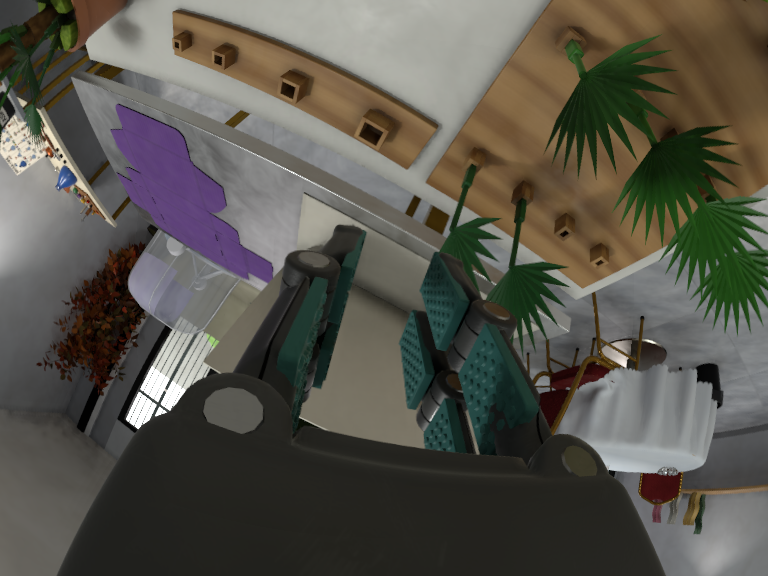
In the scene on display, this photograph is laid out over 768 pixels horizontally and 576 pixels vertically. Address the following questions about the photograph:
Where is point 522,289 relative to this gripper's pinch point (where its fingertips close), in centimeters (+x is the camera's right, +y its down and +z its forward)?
(12.3, -0.8, 13.7)

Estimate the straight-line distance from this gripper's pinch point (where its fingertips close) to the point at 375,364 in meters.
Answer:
0.372

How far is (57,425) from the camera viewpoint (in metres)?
1.877

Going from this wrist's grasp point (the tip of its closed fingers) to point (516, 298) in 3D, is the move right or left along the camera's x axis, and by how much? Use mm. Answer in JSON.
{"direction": "right", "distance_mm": 121}

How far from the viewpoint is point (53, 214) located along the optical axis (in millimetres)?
1492

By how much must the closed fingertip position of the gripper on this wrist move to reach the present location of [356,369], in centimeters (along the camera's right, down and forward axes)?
(-4.1, 11.2, 33.0)

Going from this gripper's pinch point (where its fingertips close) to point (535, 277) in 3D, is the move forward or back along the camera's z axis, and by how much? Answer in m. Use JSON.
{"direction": "forward", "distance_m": 0.121}

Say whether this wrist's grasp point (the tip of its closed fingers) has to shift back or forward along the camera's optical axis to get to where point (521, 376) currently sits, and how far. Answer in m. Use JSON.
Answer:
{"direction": "back", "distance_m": 0.063}

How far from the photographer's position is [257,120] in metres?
1.388

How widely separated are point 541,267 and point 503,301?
58mm

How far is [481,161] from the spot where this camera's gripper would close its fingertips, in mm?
253

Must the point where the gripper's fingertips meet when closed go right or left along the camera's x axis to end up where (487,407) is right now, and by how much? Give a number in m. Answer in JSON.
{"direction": "right", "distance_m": 0.025}

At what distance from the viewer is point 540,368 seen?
2507 millimetres

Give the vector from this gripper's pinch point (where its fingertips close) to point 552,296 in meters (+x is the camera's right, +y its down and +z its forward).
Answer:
(0.134, -0.002, 0.100)

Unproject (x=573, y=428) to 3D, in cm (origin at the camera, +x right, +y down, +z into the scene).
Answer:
(98.0, 72.6, 133.1)

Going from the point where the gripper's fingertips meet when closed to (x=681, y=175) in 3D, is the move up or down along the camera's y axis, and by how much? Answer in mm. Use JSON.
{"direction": "up", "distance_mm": 77}

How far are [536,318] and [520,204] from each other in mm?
137

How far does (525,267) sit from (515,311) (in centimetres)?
4.1

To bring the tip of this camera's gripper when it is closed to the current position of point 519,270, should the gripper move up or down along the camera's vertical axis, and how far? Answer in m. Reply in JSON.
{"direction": "up", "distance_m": 0.025}

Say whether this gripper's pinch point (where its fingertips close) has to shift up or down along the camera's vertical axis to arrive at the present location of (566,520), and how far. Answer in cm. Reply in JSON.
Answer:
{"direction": "down", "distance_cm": 2.2}
